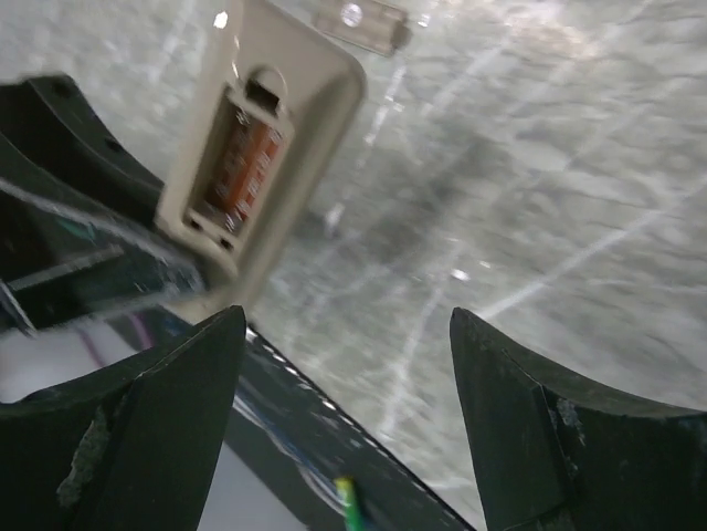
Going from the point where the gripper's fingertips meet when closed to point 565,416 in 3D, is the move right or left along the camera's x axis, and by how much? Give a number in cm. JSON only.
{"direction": "right", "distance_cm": 3.6}

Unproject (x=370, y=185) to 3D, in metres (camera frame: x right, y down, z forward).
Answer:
(0.005, -0.046, 0.257)

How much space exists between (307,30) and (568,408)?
0.12 meters

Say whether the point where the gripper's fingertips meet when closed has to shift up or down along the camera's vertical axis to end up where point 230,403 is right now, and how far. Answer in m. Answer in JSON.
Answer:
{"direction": "down", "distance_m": 0.025}

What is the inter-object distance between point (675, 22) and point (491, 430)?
0.584ft

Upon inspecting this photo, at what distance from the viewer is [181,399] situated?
0.10 m

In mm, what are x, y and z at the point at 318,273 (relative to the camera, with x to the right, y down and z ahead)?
(-29, 7, 292)

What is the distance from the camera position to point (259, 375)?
1.124 feet

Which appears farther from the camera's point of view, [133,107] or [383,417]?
[133,107]

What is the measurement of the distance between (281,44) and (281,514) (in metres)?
0.36

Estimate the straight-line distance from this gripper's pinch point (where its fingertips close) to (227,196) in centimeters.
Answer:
6.0

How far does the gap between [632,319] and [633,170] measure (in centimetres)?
6.8

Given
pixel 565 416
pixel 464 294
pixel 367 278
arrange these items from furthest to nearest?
pixel 367 278, pixel 464 294, pixel 565 416

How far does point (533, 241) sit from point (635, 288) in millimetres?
49

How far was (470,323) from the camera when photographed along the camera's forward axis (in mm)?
125

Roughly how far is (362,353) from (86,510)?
22.2cm

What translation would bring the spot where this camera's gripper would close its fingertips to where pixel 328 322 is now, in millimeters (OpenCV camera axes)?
(-17, 22, 147)

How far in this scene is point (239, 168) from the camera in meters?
0.15

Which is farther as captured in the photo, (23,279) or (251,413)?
(251,413)

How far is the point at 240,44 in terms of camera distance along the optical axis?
0.12 metres

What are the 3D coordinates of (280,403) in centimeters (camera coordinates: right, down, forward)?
(-6.3, 10.8, 33.7)

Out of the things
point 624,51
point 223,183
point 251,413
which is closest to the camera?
point 223,183

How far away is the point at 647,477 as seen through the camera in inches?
2.01

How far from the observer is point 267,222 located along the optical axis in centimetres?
15.5

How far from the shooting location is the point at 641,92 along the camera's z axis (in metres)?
0.18

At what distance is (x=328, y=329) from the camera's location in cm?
29.7

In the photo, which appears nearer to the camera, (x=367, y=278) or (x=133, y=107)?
(x=367, y=278)
